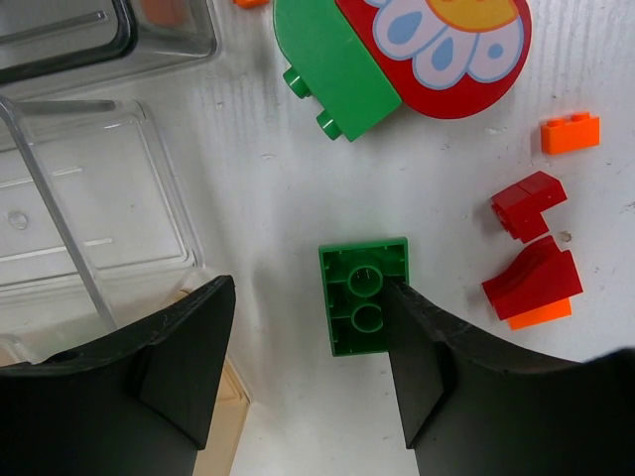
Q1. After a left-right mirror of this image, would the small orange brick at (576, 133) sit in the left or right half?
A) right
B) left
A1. B) left

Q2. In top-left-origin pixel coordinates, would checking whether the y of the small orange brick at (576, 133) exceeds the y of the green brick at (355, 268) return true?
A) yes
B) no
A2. B) no

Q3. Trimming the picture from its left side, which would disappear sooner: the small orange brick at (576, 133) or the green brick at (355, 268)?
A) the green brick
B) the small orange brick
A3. A) the green brick

